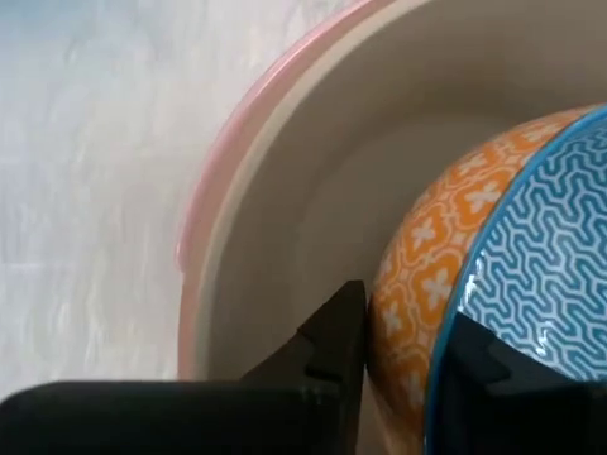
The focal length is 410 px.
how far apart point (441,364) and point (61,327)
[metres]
around 0.168 m

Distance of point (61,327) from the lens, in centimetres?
around 18.1 cm

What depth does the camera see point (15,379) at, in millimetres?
around 179 mm

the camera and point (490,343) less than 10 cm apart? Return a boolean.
true

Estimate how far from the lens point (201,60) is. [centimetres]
around 18.8 cm

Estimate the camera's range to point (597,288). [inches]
around 5.0 in

